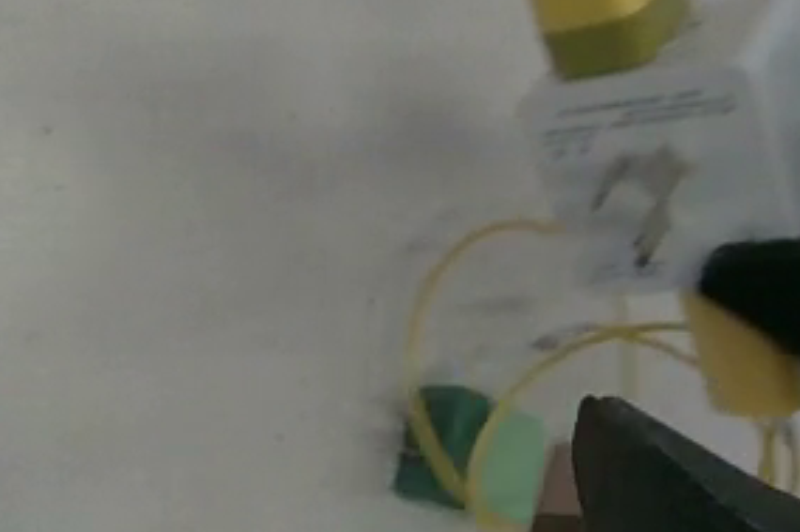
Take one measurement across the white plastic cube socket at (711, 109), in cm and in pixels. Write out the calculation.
Physical size ≈ 5.1 cm
Edge pixels: (679, 36), (768, 237)
Apparent size = sqrt((768 - 679)^2 + (237 - 36)^2) = 220 px
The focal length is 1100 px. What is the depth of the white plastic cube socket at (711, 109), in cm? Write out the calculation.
Distance from the camera = focal length * physical size / apparent size = 1100 * 5.1 / 220 = 25.5 cm
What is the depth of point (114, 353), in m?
0.330
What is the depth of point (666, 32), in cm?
26.2
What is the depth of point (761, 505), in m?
0.101
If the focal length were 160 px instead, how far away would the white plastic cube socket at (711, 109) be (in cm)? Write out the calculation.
Distance from the camera = focal length * physical size / apparent size = 160 * 5.1 / 220 = 3.7 cm
